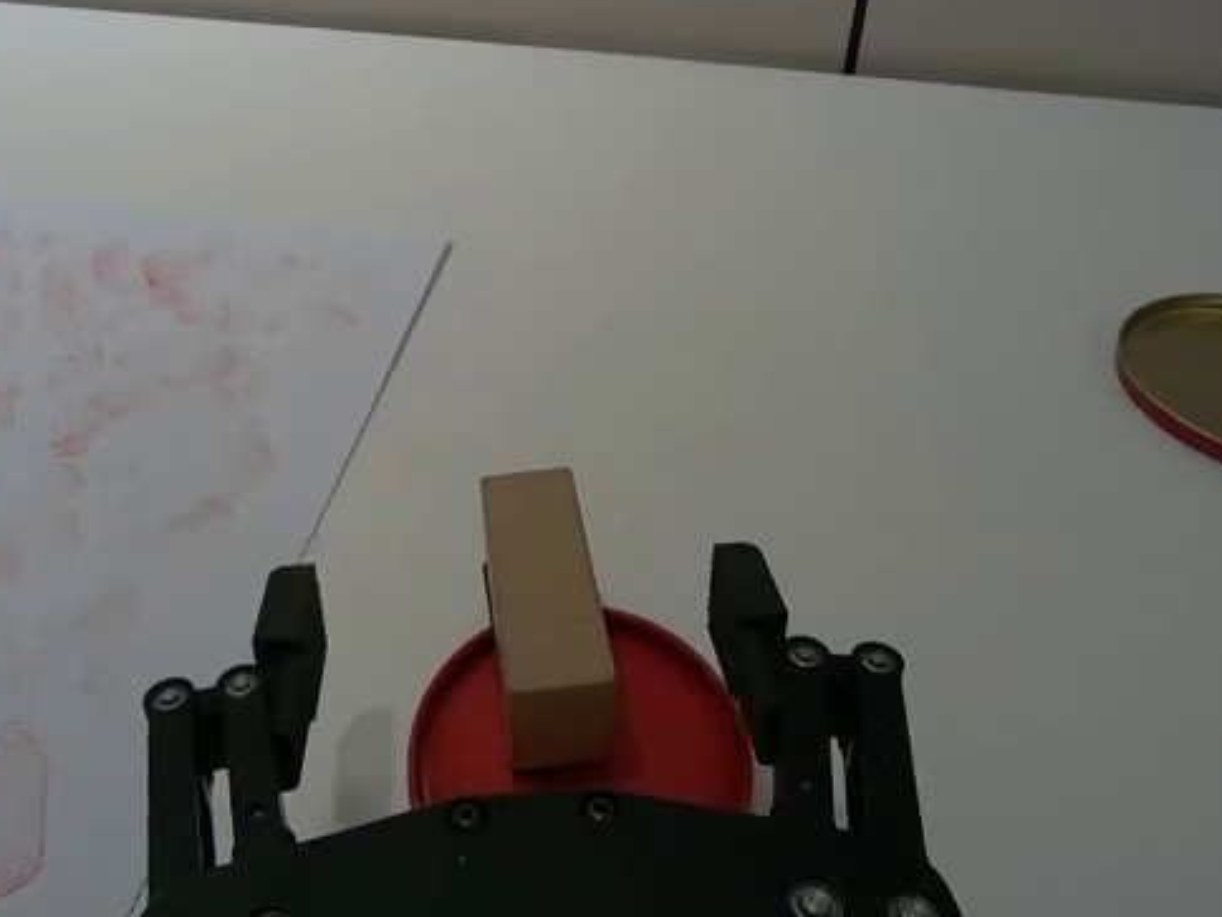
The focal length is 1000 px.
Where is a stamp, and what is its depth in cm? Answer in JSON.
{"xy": [539, 612], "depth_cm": 17.5}
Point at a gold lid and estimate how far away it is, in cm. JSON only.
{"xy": [1215, 380], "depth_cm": 26.8}
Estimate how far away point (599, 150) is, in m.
0.372
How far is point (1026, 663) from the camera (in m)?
0.213
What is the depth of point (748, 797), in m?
0.186
